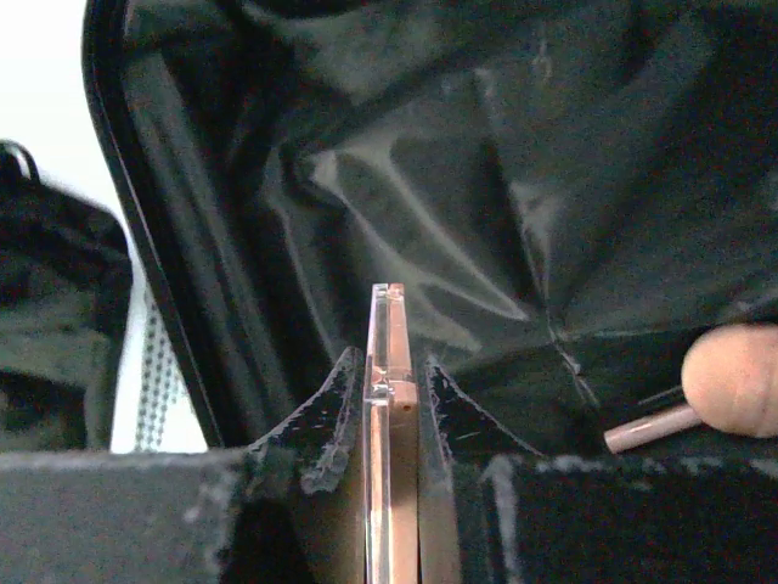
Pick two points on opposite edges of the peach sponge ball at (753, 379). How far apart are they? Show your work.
Actual span ≈ 5.7 cm
Edge pixels: (753, 325), (753, 436)
Apparent span = 436 - 325 = 111 px
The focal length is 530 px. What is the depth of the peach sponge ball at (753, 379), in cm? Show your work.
Depth = focal length * actual span / apparent span = 530 * 5.7 / 111 = 27.2 cm
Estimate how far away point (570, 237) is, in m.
0.273
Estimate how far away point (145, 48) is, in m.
0.309
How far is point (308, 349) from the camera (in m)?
0.329
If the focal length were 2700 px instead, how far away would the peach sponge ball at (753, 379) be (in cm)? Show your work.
Depth = focal length * actual span / apparent span = 2700 * 5.7 / 111 = 138.6 cm
